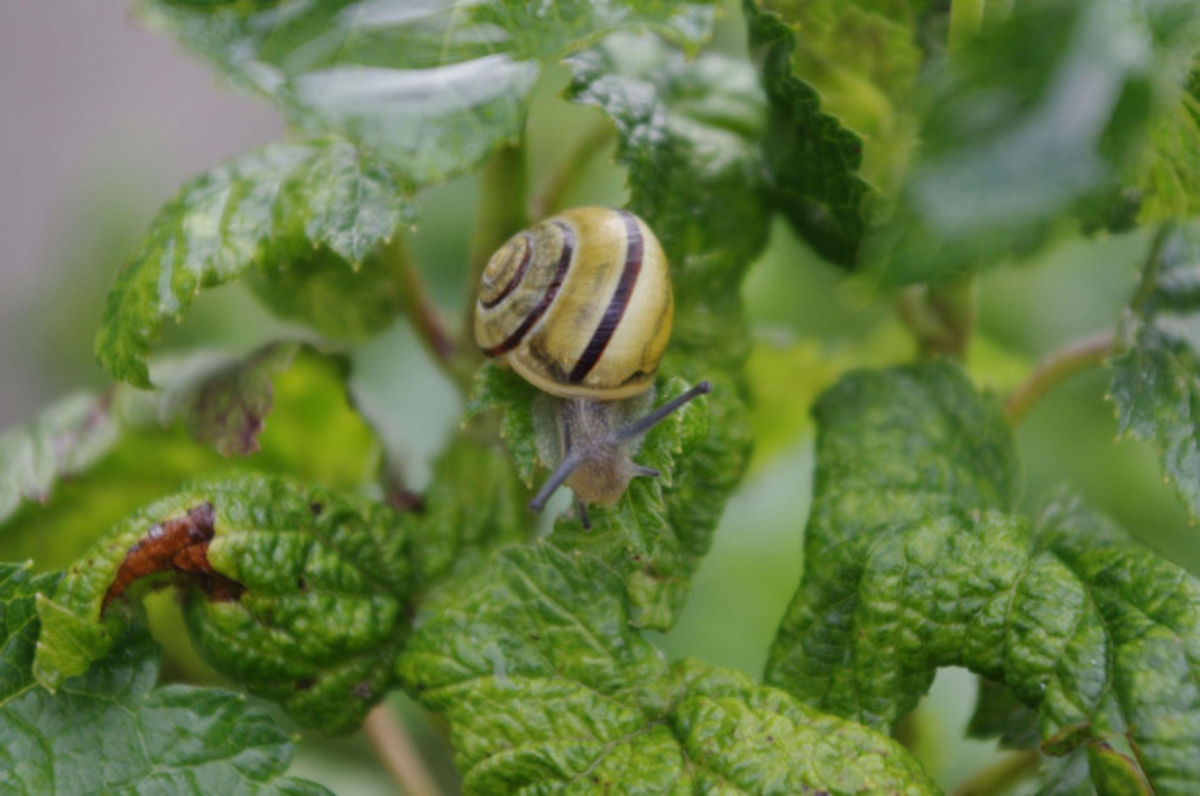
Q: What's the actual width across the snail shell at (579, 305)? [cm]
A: Best guess: 2.0 cm.
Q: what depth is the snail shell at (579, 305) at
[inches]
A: 7.6 in, roughly.
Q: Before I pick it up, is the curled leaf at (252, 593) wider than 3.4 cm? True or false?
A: false
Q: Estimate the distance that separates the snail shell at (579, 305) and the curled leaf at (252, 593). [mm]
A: About 45 mm, straight-line.
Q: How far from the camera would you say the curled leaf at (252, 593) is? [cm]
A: Estimated at 17.8 cm.
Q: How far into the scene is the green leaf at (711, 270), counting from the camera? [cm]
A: Close to 19.7 cm.
